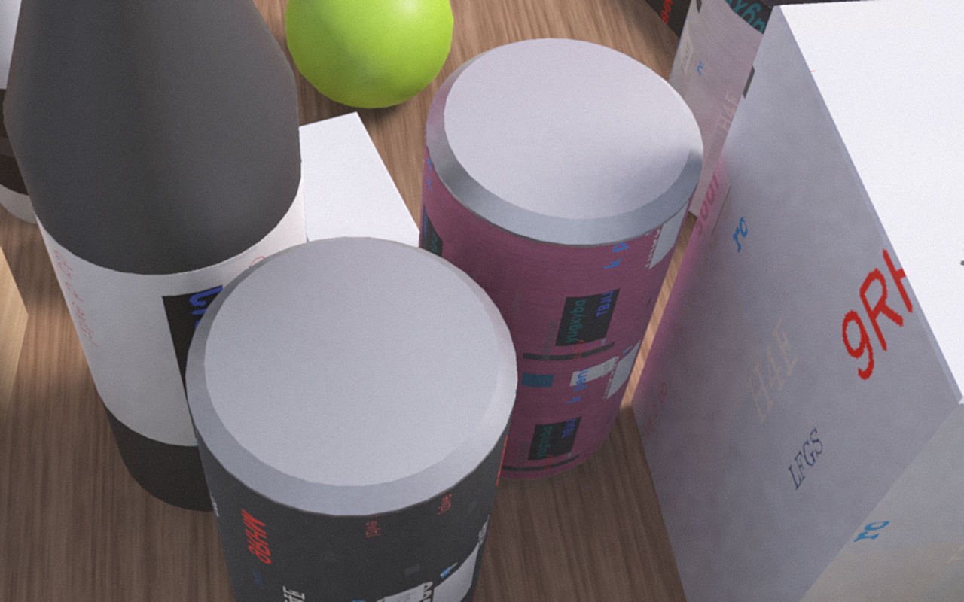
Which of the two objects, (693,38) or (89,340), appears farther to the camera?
(693,38)

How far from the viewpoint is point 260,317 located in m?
0.236

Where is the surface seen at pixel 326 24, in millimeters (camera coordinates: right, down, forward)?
(-53, -94, 399)

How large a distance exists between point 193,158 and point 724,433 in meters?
0.148

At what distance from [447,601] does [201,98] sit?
130 mm

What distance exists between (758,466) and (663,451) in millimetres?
71

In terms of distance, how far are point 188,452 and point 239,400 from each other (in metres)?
0.096

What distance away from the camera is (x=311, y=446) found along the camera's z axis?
0.220 metres

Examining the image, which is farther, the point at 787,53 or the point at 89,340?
the point at 89,340

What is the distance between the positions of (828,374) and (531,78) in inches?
3.97

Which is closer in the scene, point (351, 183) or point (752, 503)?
point (752, 503)

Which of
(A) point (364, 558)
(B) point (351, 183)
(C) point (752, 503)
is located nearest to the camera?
(A) point (364, 558)

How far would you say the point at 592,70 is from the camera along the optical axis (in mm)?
285

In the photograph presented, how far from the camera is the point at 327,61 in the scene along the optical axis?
40.5cm

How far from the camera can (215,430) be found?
22.2 centimetres

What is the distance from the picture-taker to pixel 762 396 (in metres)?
0.268

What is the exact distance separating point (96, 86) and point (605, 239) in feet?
0.363

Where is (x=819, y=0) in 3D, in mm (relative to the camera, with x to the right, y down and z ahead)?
(95, -85, 331)

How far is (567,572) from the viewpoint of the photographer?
1.113 ft

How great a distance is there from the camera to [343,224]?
0.364 meters

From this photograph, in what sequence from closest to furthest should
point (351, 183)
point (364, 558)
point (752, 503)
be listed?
point (364, 558), point (752, 503), point (351, 183)

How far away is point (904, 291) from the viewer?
20.3 cm

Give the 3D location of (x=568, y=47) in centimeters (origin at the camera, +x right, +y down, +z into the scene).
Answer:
(2.1, -6.3, 29.0)
